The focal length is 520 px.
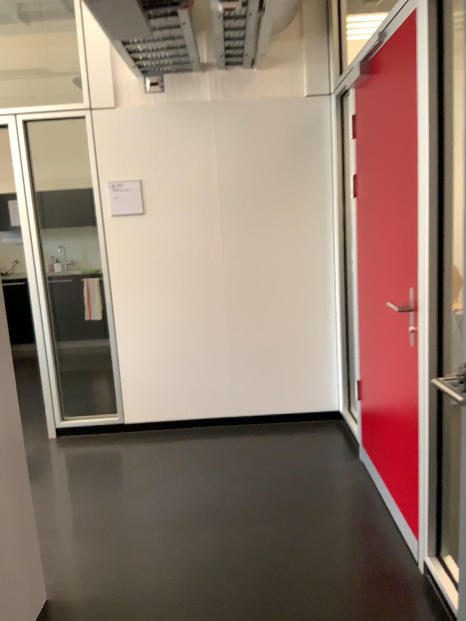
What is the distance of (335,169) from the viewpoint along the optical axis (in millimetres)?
3311

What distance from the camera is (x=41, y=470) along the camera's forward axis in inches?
124

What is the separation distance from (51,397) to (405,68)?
292 centimetres

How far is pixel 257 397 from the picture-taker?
3596mm

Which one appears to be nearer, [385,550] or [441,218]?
[441,218]

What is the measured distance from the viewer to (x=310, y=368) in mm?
3564

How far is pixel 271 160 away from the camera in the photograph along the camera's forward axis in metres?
3.32

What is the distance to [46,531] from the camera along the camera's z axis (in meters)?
2.50

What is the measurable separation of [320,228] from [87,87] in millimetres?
1707

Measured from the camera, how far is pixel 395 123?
203cm

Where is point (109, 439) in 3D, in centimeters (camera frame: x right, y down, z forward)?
(-84, 88, 353)

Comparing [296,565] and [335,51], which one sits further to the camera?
[335,51]

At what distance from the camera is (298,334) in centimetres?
353

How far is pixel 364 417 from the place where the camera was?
2795 mm

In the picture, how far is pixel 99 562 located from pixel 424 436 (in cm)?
145

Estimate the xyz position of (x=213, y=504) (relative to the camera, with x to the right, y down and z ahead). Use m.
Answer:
(-0.10, 0.99, 2.63)

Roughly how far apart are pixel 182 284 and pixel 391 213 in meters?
1.65

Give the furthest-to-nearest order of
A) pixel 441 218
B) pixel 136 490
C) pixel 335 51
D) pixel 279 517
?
pixel 335 51
pixel 136 490
pixel 279 517
pixel 441 218

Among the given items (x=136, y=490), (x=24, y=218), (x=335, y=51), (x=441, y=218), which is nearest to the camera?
(x=441, y=218)

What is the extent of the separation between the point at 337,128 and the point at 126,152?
133 cm

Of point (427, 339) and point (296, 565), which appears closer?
point (427, 339)

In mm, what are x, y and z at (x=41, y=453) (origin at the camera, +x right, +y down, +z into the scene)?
(-1247, 939, 3373)

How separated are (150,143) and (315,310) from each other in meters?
1.52
